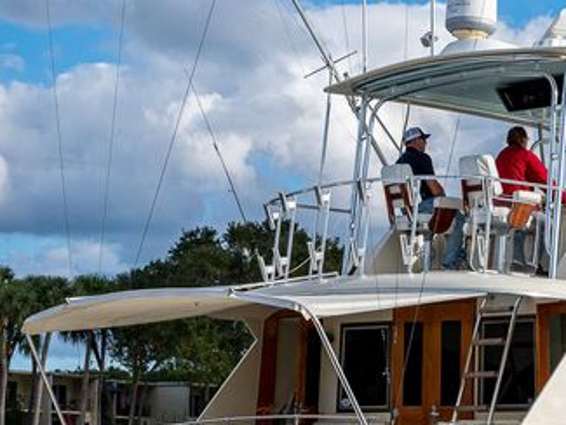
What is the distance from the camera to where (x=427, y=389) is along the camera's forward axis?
1300cm

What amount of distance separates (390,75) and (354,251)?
1.74 meters

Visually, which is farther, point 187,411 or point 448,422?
point 187,411

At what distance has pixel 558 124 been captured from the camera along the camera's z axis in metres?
14.1

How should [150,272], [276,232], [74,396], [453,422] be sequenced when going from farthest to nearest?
[74,396], [150,272], [276,232], [453,422]

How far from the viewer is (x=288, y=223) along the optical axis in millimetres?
15030

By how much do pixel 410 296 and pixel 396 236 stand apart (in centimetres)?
254

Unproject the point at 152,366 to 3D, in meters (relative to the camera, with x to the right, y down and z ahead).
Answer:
(-4.89, 5.81, 57.64)

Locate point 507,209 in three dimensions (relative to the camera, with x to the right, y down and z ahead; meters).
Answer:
(1.99, -0.03, 13.35)

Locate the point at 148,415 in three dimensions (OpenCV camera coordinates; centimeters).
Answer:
(-605, 920, 6928)

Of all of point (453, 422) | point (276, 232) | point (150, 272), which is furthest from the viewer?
point (150, 272)

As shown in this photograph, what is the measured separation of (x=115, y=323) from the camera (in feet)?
42.9

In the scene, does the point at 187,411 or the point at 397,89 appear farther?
the point at 187,411

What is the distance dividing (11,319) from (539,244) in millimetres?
42877

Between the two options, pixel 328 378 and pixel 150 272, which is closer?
pixel 328 378

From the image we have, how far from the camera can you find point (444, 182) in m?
13.9

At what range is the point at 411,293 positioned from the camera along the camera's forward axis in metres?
12.1

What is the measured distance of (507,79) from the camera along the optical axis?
14.5m

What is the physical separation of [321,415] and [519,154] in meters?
3.01

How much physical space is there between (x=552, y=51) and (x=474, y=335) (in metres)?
2.77

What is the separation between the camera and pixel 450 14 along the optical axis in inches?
594

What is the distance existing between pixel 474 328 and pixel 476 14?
12.0 ft

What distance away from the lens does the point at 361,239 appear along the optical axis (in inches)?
581
